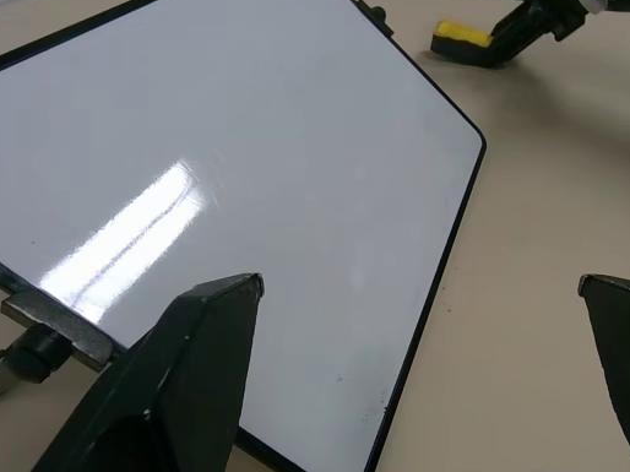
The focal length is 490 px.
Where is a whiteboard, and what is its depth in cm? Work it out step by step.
Position in the image: (237, 184)
Endpoints: (50, 44), (430, 302)
Size in pixels = sqrt((430 - 50)^2 + (302 - 44)^2) = 459 px
Real size: about 19.5 cm
Distance = focal length * real size / size in pixels = 490 * 19.5 / 459 = 20.8 cm
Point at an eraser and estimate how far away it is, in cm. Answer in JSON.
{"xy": [465, 37], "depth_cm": 45.7}
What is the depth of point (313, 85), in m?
0.27
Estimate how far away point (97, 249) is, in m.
0.16
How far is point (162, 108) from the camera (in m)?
0.20
